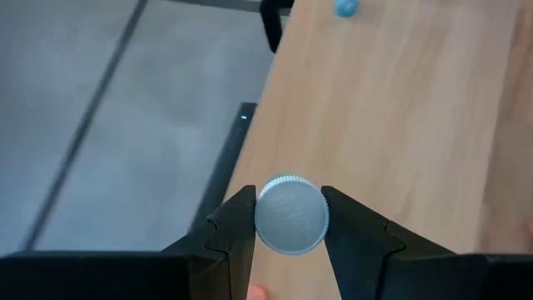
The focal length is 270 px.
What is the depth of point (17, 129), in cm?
160.1
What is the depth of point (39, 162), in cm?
151.3
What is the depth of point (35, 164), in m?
1.52
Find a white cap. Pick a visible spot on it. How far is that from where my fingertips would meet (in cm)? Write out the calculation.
Where the fingertips would meet: at (293, 199), depth ≈ 11.0 cm
White cap: at (291, 207), depth ≈ 8.8 cm
Ahead = object depth - fingertip depth = 8.8 - 11.0 = -2.2 cm
Right of the fingertips ≈ -0.2 cm
Down from the fingertips ≈ -0.1 cm
Total distance = √(ahead² + right² + down²) = √((-2.2)² + (-0.2)² + (-0.1)²) = 2.2 cm
